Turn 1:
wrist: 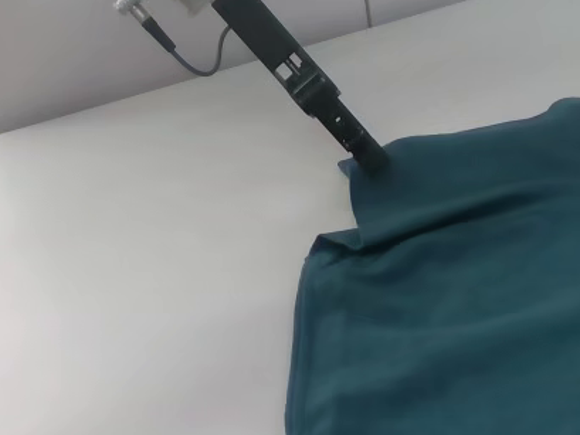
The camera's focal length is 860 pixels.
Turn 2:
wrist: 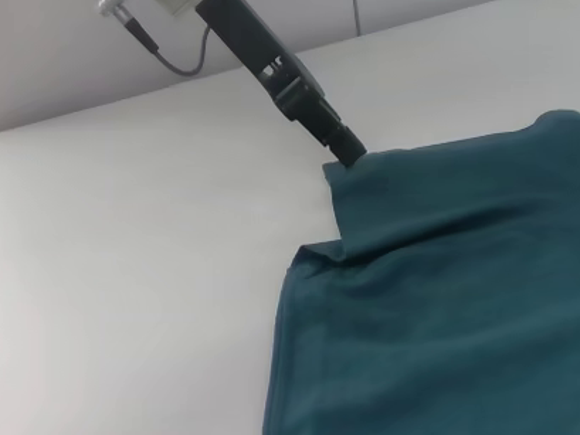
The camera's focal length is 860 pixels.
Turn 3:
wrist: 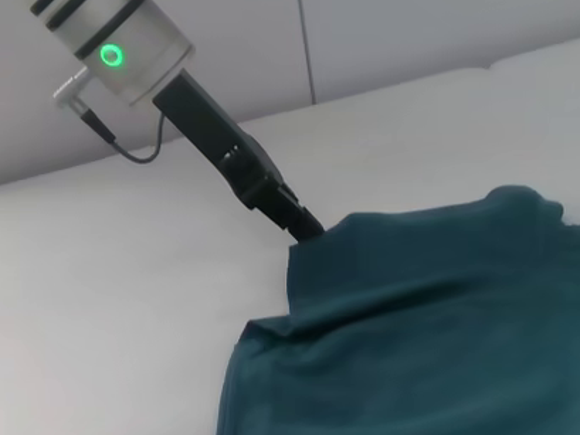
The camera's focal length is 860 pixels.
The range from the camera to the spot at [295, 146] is 76.5 cm.
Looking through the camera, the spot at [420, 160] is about 69.7 cm away.
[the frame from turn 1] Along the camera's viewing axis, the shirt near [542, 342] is 42.3 cm out.
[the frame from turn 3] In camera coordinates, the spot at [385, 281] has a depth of 53.9 cm.
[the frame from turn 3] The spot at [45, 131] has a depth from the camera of 80.6 cm.
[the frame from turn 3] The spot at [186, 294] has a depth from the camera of 57.8 cm.
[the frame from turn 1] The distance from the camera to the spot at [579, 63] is 68.8 cm.
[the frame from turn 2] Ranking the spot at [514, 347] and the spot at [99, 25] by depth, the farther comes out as the spot at [99, 25].
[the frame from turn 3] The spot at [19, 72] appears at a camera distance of 77.4 cm.
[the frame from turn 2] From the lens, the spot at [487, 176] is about 56.4 cm away.
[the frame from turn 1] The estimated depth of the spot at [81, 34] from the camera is 80.3 cm.
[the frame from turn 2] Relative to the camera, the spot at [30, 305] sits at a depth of 54.7 cm.
